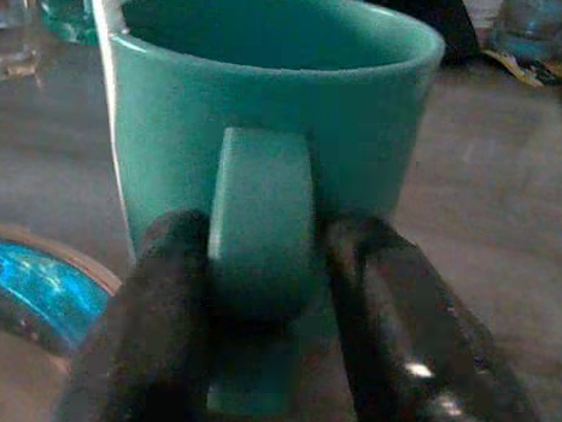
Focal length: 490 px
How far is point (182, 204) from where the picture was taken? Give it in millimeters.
108 millimeters.

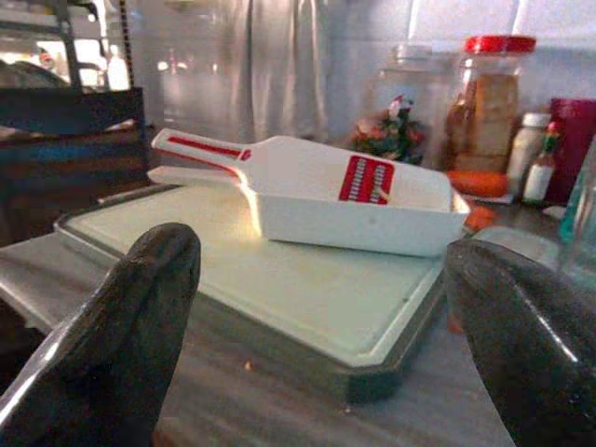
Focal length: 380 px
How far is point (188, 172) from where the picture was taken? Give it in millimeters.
403 millimeters.

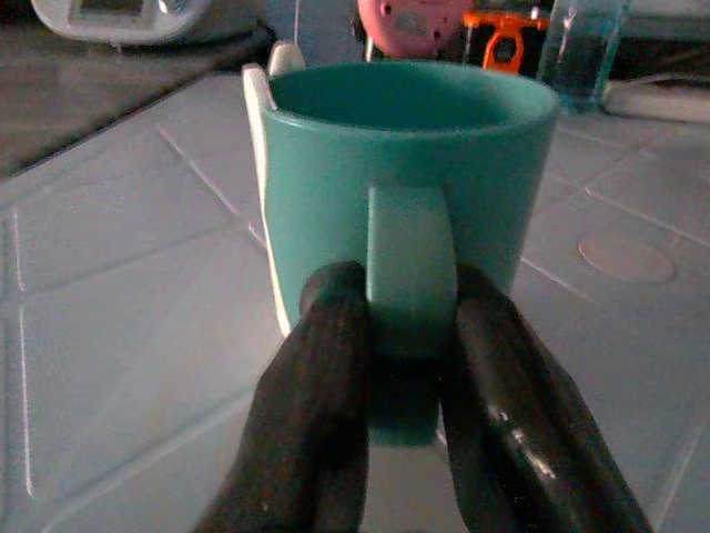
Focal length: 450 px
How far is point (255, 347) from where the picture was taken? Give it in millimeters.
168 millimeters.

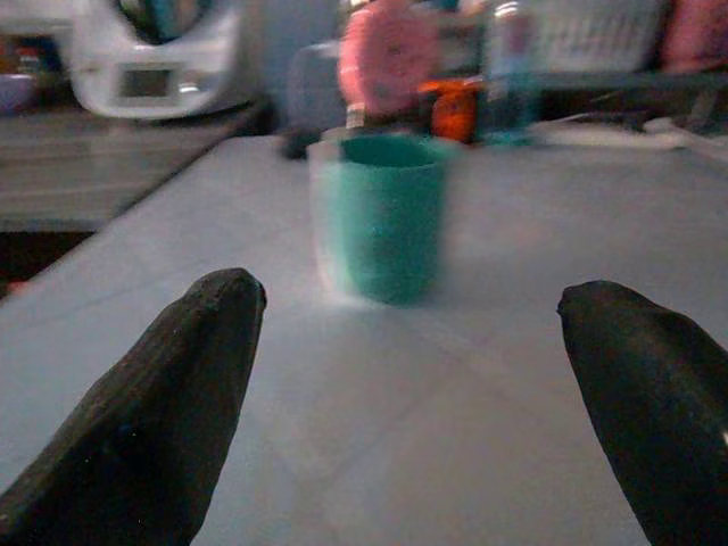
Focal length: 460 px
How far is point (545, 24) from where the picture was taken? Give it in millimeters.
584 millimeters.

